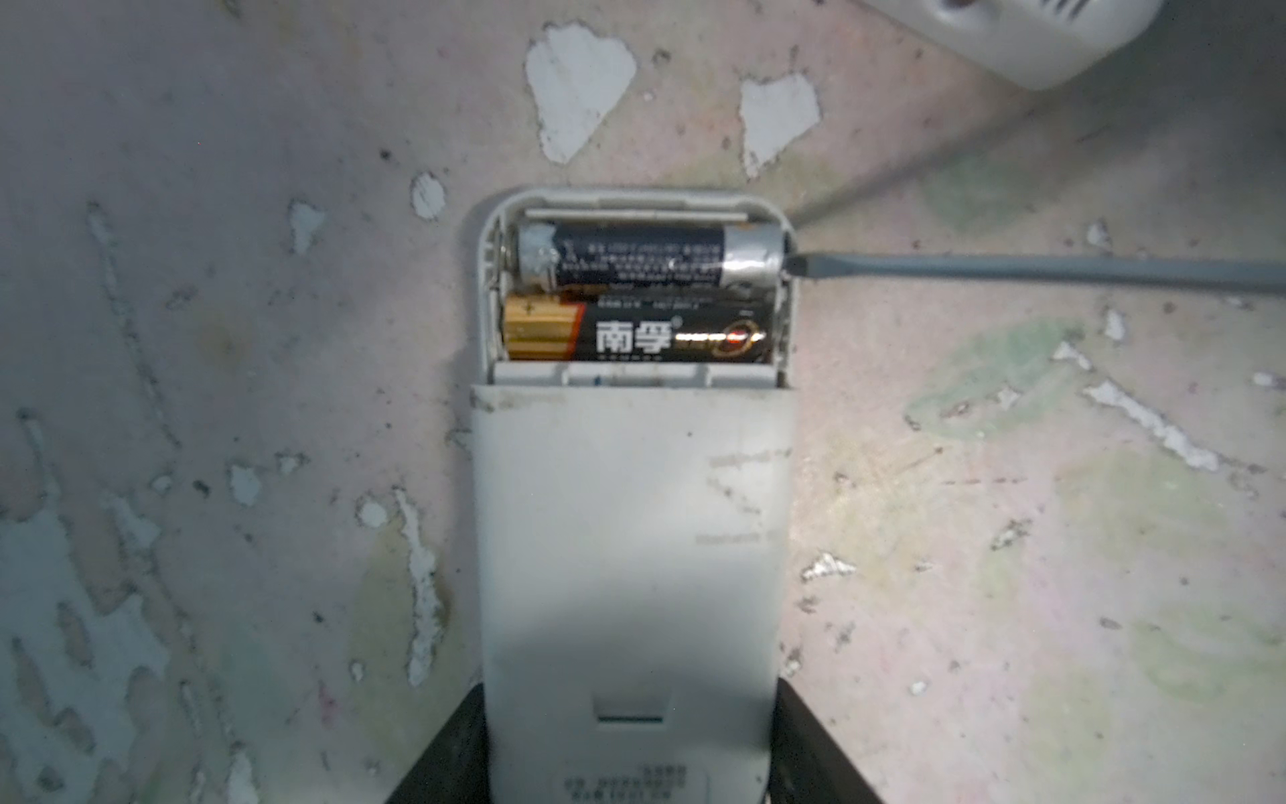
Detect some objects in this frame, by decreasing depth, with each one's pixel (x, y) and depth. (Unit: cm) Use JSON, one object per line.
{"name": "AA battery", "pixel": [560, 256], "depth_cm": 7.2}
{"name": "AA battery", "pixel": [613, 328], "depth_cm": 7.2}
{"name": "white plastic device", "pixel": [1034, 44], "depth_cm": 7.2}

